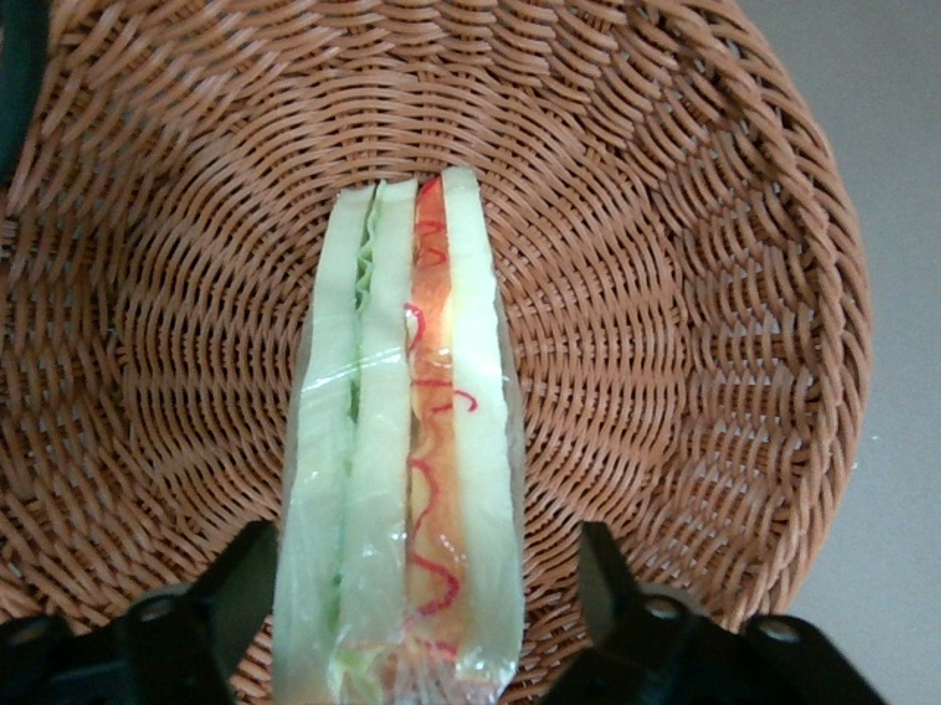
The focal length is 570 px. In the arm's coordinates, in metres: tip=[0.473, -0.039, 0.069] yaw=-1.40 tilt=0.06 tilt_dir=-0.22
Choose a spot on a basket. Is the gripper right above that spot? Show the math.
Basket: pixel (691, 340)
Where the gripper would land: (432, 542)
Error right in the picture ≈ 0.095 m
Error up in the picture ≈ 0.054 m
Picture right, in the arm's axes = (cos(yaw), sin(yaw)) = (cos(-1.40), sin(-1.40)) = (0.170, -0.985)
Picture up, in the arm's axes = (-sin(yaw), cos(yaw)) = (0.985, 0.170)
Move = error right * picture right + error up * picture up = 0.095 * (0.170, -0.985) + 0.054 * (0.985, 0.170) = (0.069, -0.084) m
New position = tip + move = (0.473, -0.039) + (0.069, -0.084) = (0.542, -0.123) m
Length of the move = sqrt(0.069^2 + (-0.084)^2) = 0.109 m
Lined up (within 0.02 m)? 0.109 >= 0.02, so no
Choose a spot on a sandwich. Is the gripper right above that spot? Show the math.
Sandwich: pixel (400, 500)
Where the gripper would land: (432, 542)
Error right in the picture ≈ -0.004 m
Error up in the picture ≈ 0.028 m
Picture right, in the arm's axes = (cos(yaw), sin(yaw)) = (cos(-1.40), sin(-1.40)) = (0.170, -0.985)
Picture up, in the arm's axes = (-sin(yaw), cos(yaw)) = (0.985, 0.170)
Move = error right * picture right + error up * picture up = -0.004 * (0.170, -0.985) + 0.028 * (0.985, 0.170) = (0.027, 0.009) m
New position = tip + move = (0.473, -0.039) + (0.027, 0.009) = (0.500, -0.030) m
Length of the move = sqrt(0.027^2 + 0.009^2) = 0.028 m
Lined up (within 0.02 m)? 0.028 >= 0.02, so no
